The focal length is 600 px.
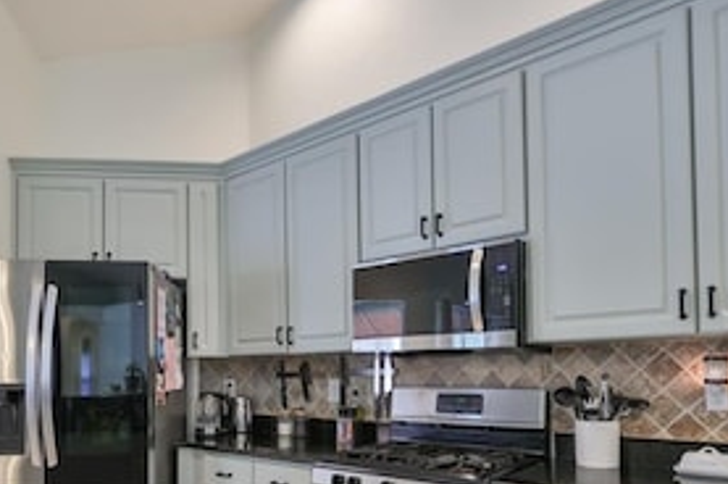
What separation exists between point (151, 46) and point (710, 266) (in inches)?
138

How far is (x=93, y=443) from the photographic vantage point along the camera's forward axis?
2.56 meters

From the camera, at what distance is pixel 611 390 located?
2.17 metres

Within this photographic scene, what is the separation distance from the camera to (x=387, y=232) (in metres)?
2.66

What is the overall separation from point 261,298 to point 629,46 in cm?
197

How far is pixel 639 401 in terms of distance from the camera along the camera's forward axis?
2102mm

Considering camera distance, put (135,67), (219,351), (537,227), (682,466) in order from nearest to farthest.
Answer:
(682,466), (537,227), (219,351), (135,67)

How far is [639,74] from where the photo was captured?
2079mm

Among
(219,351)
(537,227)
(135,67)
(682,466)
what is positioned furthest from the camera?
(135,67)

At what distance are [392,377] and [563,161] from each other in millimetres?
1207

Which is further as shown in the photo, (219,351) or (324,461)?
(219,351)

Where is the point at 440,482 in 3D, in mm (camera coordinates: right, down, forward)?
(256, 819, 1891)

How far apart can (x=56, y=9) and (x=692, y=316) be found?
3.58m

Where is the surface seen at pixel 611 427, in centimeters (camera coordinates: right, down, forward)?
(87, 67, 203)

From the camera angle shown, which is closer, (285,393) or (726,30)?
(726,30)

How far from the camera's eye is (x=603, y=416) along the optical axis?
2064mm

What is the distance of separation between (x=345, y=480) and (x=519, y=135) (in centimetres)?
142

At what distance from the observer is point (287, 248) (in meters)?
3.07

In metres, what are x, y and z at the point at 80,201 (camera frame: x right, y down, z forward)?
(-1.54, -0.17, 3.34)

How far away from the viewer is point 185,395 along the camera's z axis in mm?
3253

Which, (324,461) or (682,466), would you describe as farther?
(324,461)

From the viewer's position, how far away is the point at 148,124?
3963 mm

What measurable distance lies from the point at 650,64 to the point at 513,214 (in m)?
0.61
